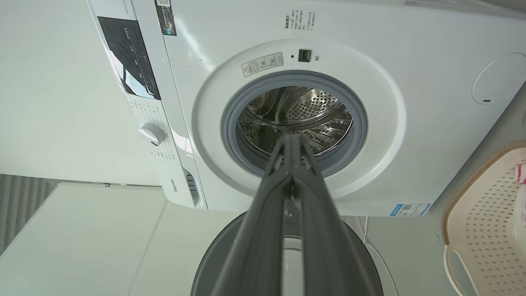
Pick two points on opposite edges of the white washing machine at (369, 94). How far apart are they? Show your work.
Real size ~ 80.2 cm
Endpoints: (120, 84), (510, 100)
Size in pixels = sqrt((510 - 120)**2 + (100 - 84)**2) = 390 px
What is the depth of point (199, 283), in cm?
54.2
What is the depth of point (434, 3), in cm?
38.5
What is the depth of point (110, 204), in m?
1.42
